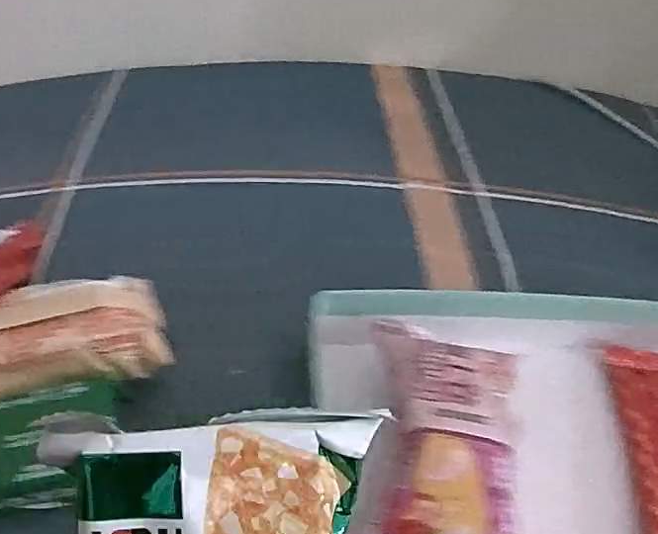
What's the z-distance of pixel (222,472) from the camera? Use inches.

3.9 in.

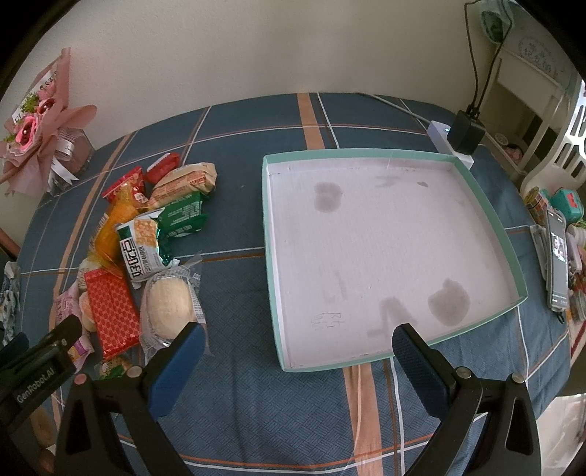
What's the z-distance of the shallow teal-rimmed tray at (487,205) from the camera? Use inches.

8.5 in.

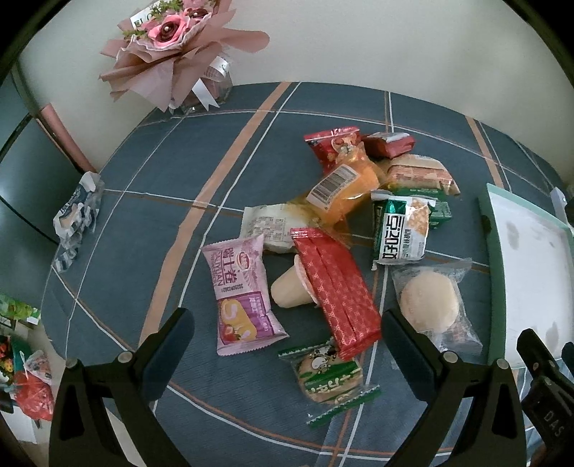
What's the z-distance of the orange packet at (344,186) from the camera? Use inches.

8.0 in.

